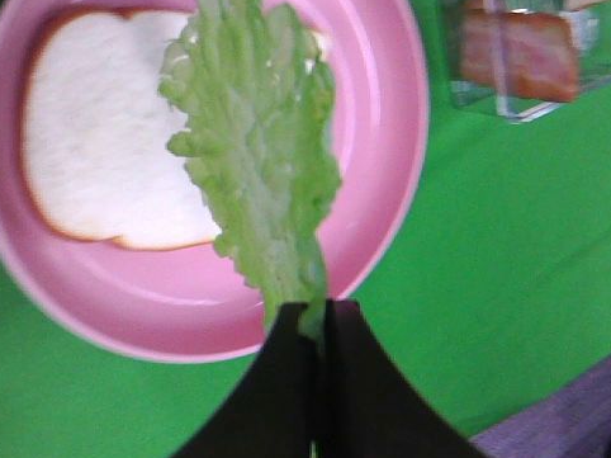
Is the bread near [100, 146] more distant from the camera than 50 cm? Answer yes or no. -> no
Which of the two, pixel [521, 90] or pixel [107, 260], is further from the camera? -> pixel [521, 90]
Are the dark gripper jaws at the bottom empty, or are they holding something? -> The gripper jaws are holding something.
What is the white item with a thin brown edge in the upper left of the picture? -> A slice of bread
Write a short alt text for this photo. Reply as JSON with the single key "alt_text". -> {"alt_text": "A dark gripper holds a green lettuce leaf over white bread on a pink plate, on a green surface."}
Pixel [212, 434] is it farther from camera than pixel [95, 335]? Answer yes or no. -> no
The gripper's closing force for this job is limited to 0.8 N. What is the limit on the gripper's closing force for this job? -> The closing force is limited to 0.8 N.
